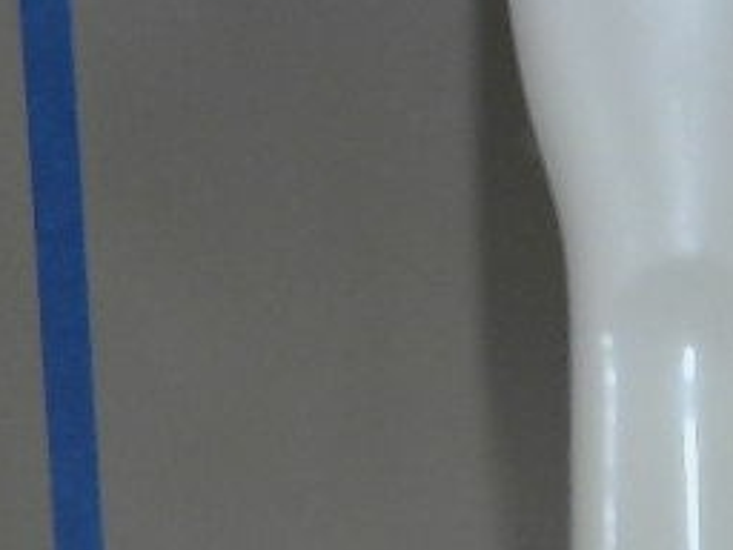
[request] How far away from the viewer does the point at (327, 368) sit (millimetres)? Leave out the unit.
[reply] 269
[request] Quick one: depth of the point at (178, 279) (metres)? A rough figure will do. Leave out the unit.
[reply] 0.27
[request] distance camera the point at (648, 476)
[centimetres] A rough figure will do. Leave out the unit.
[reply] 14
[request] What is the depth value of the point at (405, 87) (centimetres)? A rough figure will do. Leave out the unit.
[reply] 26
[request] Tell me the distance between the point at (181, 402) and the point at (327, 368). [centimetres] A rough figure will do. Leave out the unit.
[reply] 3
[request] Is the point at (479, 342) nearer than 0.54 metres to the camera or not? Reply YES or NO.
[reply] YES
